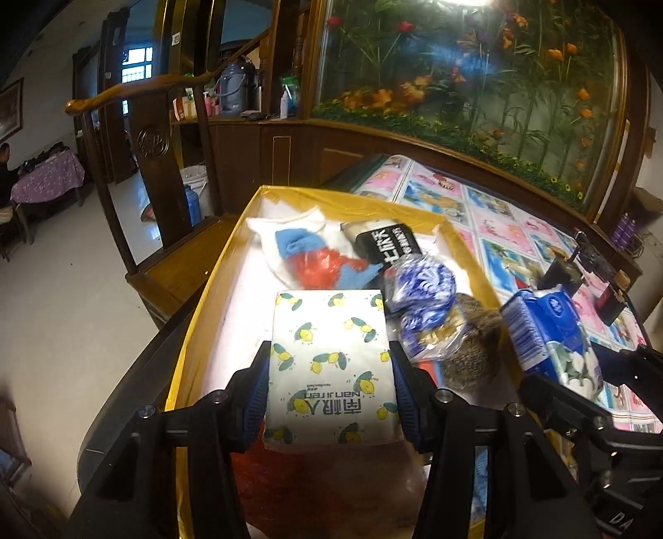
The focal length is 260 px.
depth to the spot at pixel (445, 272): 17 centimetres
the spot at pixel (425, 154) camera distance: 114 centimetres
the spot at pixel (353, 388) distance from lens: 9 centimetres
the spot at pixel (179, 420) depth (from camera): 7 centimetres
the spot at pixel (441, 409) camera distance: 7 centimetres
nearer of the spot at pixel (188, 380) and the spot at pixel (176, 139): the spot at pixel (188, 380)
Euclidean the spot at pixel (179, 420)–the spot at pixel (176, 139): 207 centimetres
